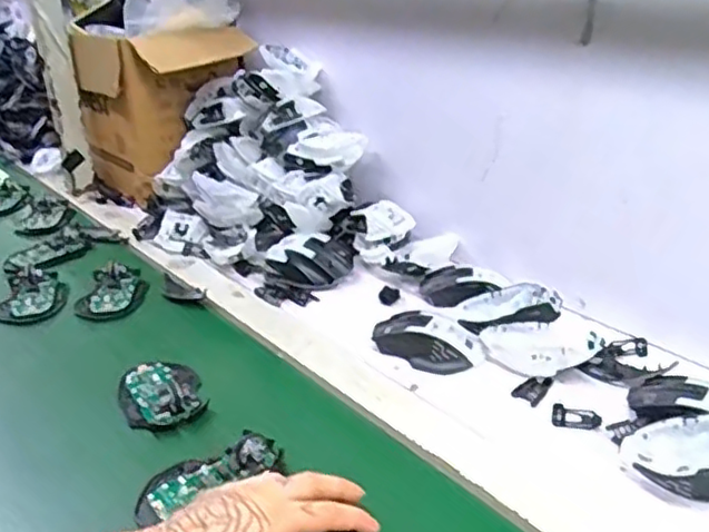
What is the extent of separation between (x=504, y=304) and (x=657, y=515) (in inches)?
12.07

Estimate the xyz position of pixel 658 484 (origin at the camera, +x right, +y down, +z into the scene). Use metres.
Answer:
(0.232, 0.167, 0.541)

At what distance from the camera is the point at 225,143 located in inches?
43.01

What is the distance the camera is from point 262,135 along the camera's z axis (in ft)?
3.288

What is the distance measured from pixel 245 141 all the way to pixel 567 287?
1.647 ft

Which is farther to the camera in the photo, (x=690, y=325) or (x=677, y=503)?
(x=690, y=325)

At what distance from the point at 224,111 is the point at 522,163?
46.4 cm

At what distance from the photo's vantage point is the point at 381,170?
3.358 feet

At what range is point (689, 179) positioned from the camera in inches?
26.44

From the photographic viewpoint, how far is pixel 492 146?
83.3 centimetres

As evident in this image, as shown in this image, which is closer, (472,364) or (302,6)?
(472,364)

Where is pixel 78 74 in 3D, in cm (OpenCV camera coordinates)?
(-42.7, -29.8, 112.7)

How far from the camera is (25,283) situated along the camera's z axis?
903 millimetres

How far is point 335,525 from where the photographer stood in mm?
479

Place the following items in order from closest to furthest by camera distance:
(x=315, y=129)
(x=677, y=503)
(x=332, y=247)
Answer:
(x=677, y=503), (x=332, y=247), (x=315, y=129)

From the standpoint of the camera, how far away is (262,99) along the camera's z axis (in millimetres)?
1007

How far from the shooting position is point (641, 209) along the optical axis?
718 mm

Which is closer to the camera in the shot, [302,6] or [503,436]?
[503,436]

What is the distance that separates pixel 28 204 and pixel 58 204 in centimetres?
5.5

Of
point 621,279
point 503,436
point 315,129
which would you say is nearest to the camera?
point 503,436

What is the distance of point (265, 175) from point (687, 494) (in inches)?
26.86

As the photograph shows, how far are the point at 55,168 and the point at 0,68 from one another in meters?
0.576

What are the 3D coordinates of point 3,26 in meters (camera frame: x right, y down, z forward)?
(-1.000, -0.685, 2.082)
